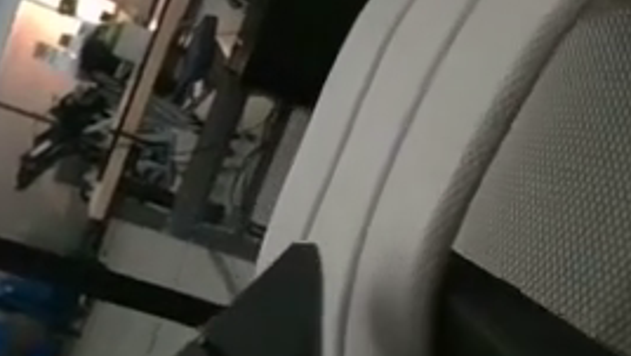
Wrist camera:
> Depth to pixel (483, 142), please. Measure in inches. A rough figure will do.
about 4 in
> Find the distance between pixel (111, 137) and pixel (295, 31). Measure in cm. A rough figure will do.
about 83 cm
